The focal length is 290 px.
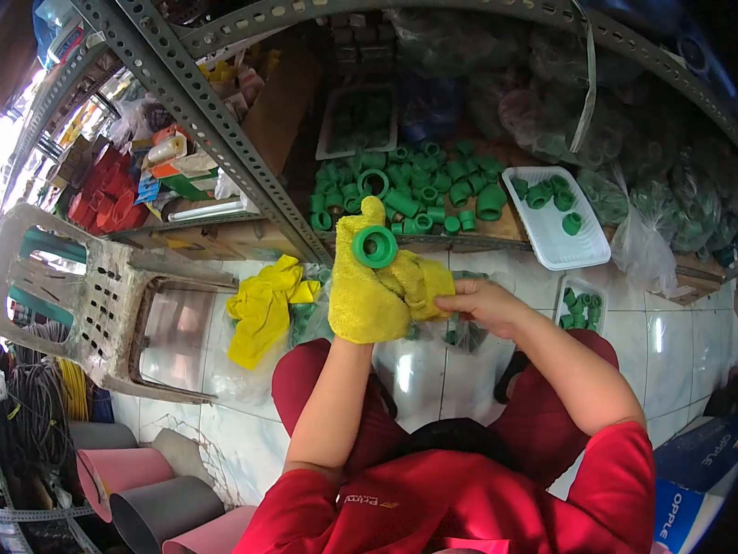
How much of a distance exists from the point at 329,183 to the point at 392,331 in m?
0.407

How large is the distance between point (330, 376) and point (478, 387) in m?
0.599

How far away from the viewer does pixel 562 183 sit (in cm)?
55.4

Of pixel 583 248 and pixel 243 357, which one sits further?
pixel 243 357

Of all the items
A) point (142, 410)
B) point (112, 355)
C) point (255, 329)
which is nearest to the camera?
point (112, 355)

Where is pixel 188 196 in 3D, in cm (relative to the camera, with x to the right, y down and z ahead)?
(-47.8, -22.0, 62.9)

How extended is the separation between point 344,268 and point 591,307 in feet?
2.978

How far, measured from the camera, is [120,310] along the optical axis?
49.2cm

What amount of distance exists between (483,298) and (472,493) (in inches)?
9.29

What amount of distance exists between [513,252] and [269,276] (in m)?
0.782

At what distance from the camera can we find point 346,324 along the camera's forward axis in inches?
13.06

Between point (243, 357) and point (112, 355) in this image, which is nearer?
point (112, 355)

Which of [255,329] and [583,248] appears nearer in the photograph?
[583,248]

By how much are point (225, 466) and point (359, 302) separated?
952mm

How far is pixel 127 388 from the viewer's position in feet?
1.647

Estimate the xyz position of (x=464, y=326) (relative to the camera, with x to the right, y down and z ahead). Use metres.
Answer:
(0.262, 0.133, 0.742)

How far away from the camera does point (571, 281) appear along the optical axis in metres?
0.785

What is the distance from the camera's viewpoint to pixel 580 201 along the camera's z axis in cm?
52.6

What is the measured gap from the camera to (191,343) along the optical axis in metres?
0.953

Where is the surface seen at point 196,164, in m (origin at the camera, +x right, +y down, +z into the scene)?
(-0.326, -0.221, 0.442)

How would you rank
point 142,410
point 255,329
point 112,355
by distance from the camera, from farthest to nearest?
1. point 142,410
2. point 255,329
3. point 112,355

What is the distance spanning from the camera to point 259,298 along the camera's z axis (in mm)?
760

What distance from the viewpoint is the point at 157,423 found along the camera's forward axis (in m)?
0.860
